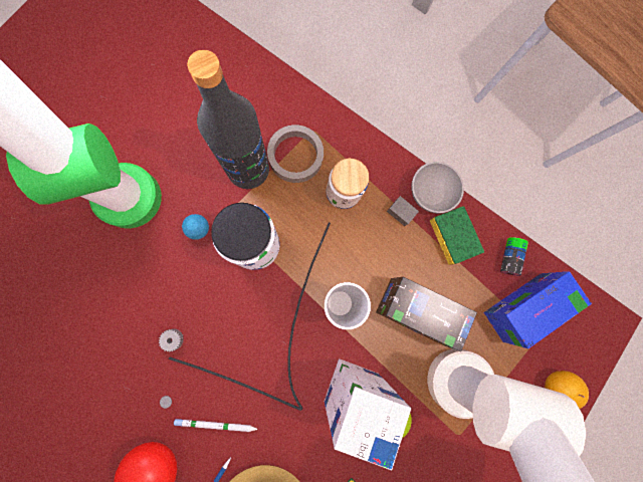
lens-to-bottle at <228, 124> distance: 16.8 inches
the block at <402, 211> depth value: 24.7 inches
the spot at pixel <381, 460> range from camera: 16.5 inches
distance between the bowl at <437, 187> and the block at <402, 211>: 3.6 inches
measured depth of the bowl at <437, 187>: 25.9 inches
